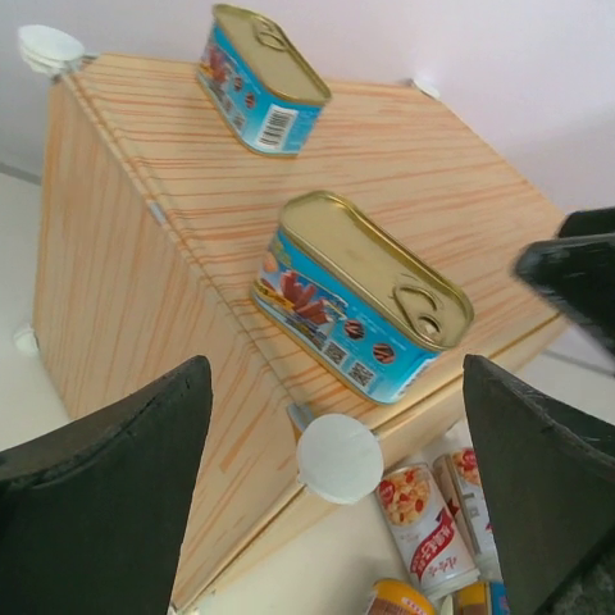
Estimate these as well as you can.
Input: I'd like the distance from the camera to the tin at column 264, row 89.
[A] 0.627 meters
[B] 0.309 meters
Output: B
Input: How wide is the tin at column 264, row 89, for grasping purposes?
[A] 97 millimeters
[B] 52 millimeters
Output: A
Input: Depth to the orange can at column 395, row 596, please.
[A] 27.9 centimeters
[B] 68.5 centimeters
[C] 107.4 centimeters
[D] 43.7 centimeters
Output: D
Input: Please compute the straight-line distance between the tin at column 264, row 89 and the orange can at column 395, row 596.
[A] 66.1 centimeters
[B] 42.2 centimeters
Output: B
